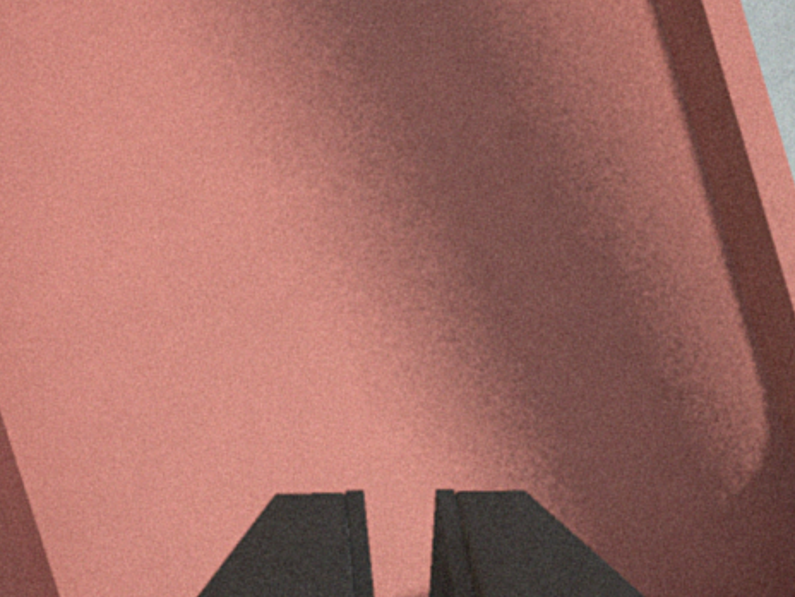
Query: How far is the spot at (725, 333) displaced sideways from the gripper fingers?
Result: 0.095 m right, more or less.
Query: How far is the tray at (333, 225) from my fingertips?
Result: roughly 0.175 m
Query: Estimate how much forward motion is left before the fingertips draw level with the spot at (381, 213).
Result: Approx. 0.167 m.
Query: how far do I still have to push forward to be even with the spot at (725, 333)
Result: Close to 0.147 m.
